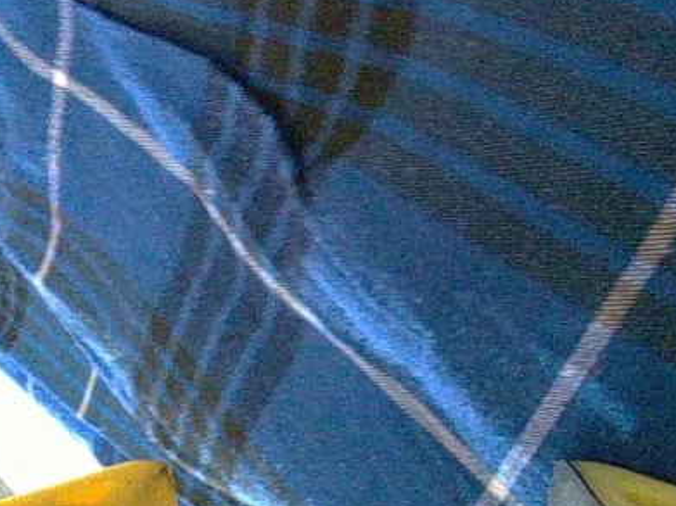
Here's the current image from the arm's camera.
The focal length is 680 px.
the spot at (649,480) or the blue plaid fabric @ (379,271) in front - The spot at (649,480).
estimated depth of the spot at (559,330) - 4.2 inches.
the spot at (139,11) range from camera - 5.8 inches.
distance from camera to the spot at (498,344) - 4.4 inches.
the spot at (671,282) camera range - 3.8 inches.
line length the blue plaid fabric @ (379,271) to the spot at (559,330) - 1.3 inches.
